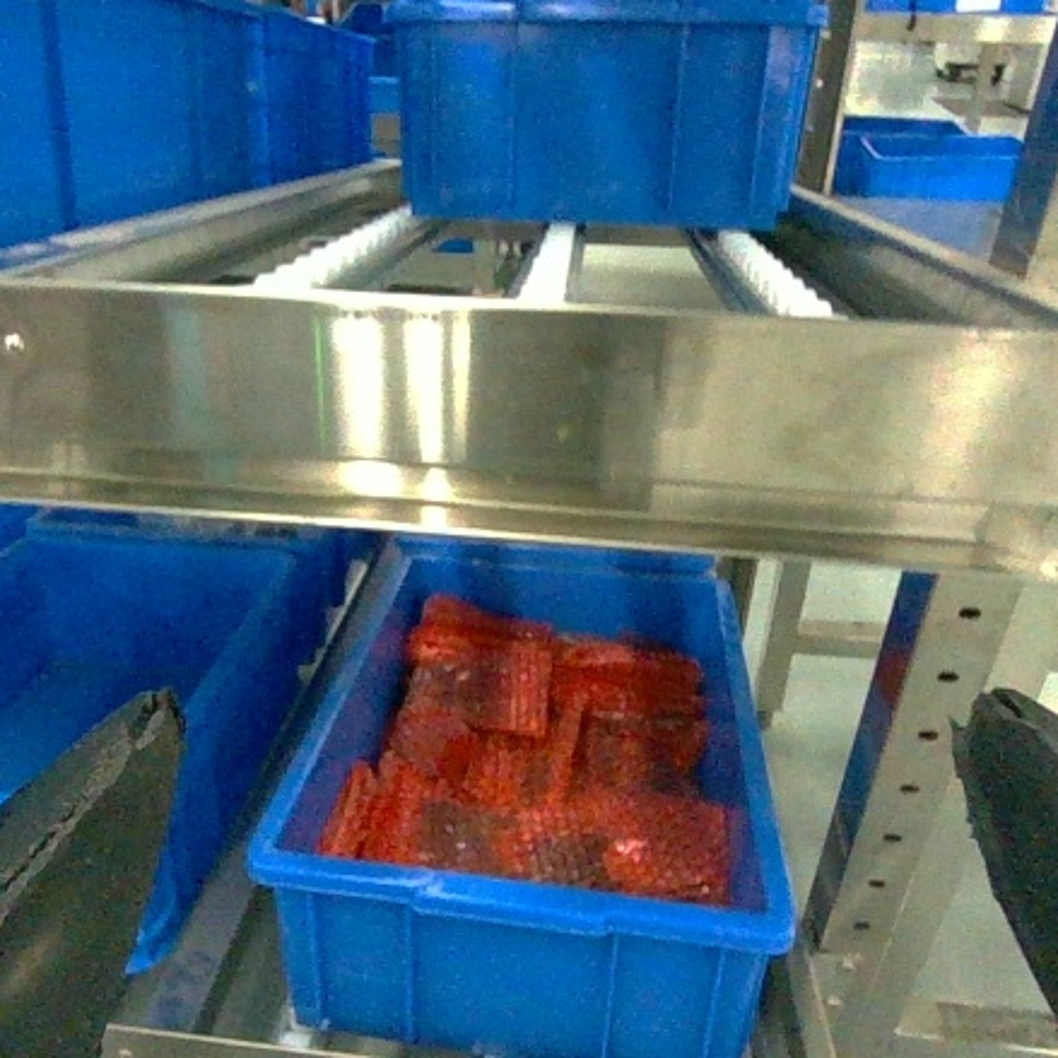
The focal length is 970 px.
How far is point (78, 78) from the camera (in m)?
0.546
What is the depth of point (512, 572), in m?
1.015
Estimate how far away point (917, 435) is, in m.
0.364
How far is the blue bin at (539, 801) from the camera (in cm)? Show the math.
True span: about 34.6 cm
Edge pixels: (282, 785), (773, 816)
Apparent span = sqrt((773 - 282)^2 + (816 - 785)^2) = 492 px
Distance = focal length * true span / apparent span = 970 * 34.6 / 492 = 68.2 cm
